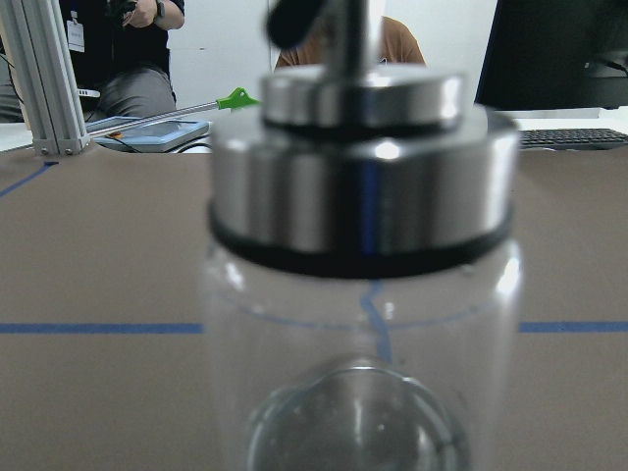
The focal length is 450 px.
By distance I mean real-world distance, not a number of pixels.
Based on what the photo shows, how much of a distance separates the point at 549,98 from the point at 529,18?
0.14 m

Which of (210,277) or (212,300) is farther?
(210,277)

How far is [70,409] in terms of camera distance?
0.23 metres

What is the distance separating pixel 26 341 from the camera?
279mm

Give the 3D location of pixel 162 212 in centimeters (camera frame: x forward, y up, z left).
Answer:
(46.1, 2.2, 15.5)

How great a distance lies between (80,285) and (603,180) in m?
0.56

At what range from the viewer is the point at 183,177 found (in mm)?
556

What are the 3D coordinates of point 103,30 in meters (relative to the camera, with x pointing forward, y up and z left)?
(1.435, 0.644, 0.671)

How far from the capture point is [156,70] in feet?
5.08

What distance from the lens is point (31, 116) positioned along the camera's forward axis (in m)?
0.60

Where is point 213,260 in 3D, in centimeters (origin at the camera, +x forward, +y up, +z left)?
(36.7, -2.1, 8.2)

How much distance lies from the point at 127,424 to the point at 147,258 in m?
0.17

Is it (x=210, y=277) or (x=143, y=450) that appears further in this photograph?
(x=210, y=277)

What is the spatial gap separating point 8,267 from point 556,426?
15.57 inches

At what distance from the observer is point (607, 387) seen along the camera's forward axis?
242 millimetres

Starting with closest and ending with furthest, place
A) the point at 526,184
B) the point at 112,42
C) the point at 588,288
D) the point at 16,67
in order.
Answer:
the point at 588,288
the point at 526,184
the point at 16,67
the point at 112,42

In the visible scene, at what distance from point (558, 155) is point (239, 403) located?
1.886 ft

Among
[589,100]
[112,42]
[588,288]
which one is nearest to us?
[588,288]

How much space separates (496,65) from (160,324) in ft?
2.10

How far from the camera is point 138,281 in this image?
1.124 ft

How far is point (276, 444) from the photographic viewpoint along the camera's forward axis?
0.21 m

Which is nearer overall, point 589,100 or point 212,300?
point 212,300

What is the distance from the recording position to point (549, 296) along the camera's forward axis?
0.32 meters
